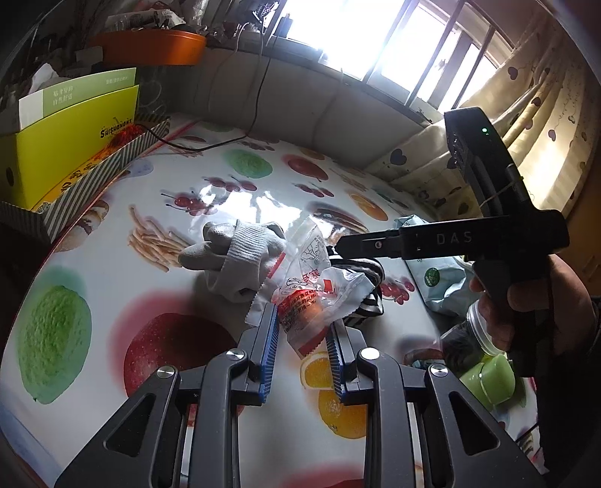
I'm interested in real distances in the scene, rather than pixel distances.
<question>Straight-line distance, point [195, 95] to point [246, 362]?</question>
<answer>61.8 centimeters</answer>
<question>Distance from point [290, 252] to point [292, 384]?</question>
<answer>9.0 centimeters</answer>
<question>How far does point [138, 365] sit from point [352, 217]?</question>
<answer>32.3 centimeters</answer>
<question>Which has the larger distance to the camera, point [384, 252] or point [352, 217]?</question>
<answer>Point [352, 217]</answer>
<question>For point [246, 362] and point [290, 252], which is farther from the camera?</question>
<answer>Point [290, 252]</answer>
